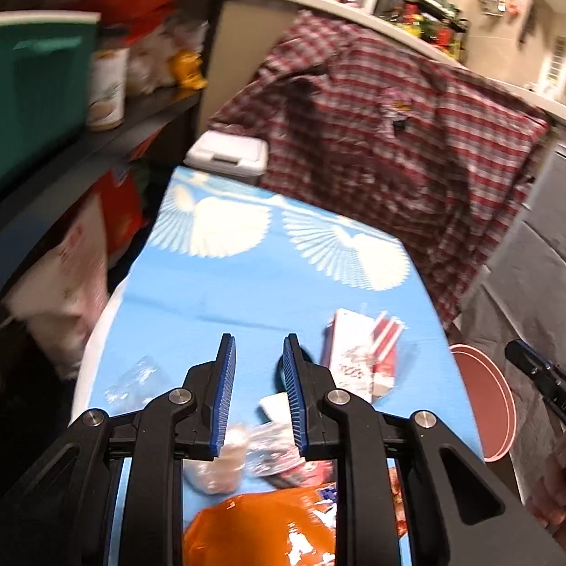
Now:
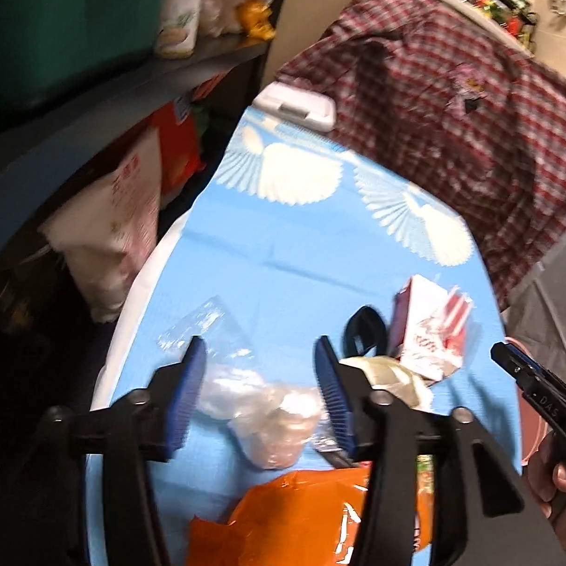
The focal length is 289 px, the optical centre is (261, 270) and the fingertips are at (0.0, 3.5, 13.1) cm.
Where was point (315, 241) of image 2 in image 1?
[243, 290]
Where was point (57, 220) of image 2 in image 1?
[16, 293]
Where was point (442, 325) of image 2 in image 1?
[368, 352]
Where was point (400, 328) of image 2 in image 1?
[327, 360]
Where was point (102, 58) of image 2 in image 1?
[38, 145]
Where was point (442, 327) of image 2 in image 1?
[368, 354]
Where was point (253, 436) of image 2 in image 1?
[192, 467]
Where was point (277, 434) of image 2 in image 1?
[214, 463]
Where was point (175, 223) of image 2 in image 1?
[117, 288]
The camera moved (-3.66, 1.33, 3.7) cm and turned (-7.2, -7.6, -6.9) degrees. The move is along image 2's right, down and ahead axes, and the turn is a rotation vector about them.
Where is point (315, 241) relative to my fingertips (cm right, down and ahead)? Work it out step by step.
Same point in image 1: (243, 290)
Lens distortion: small
Corrected for the turn = (243, 290) rotated by (7.2, 7.6, 6.9) degrees = (281, 254)
Shift in x = 281 - 315 = -34 px
Pixels from centre = 281 - 261 = 20 px
Depth = (focal length * move right - pixels from centre * move ahead) / shift = (289 * (-3.66) - 20 * 3.7) / (-34) = (-1057.74 - 74) / (-34) = -1131.74 / (-34) = 33.3 cm
Right of the camera = (x - centre x) * depth / focal length = (315 - 261) * 33.3 / 289 = 6.2 cm
Down from the camera = (y - centre y) * depth / focal length = (241 - 270) * 33.3 / 289 = -3.3 cm
Offset = (right, down, depth) - fingertips = (6.2, -3.3, 33.3) - (0.0, 3.5, 13.1) = (6.2, -6.8, 20.2) cm
Would closing now pinch that exact spot? no
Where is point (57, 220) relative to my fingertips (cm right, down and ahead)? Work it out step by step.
Same point in image 1: (16, 293)
Lens distortion: too large to triangulate
Estimated depth ~ 24.2 cm
Right of the camera ~ -21.2 cm
Down from the camera ~ -5.2 cm
Offset = (right, down, depth) - fingertips = (-21.2, -5.2, 24.2) - (0.0, 3.5, 13.1) = (-21.2, -8.7, 11.1) cm
Would closing now pinch that exact spot? no
